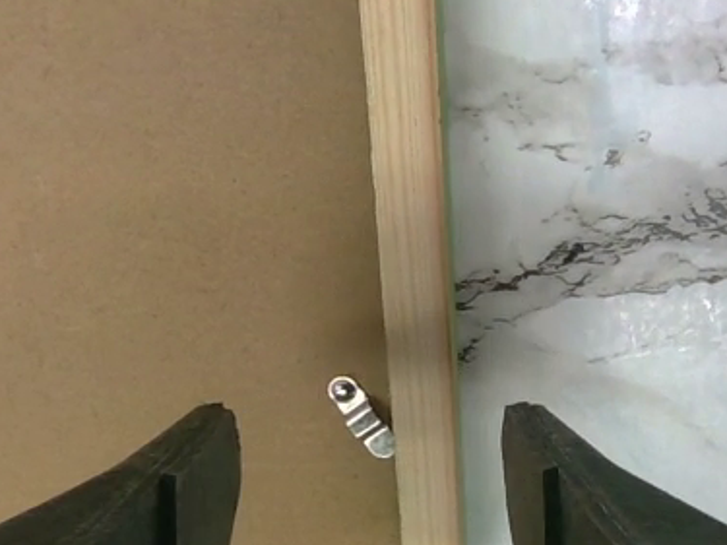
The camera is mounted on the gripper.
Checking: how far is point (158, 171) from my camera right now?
About 0.184 metres
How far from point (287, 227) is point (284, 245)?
About 0.004 metres
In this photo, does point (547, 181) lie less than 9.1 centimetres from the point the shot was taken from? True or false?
False
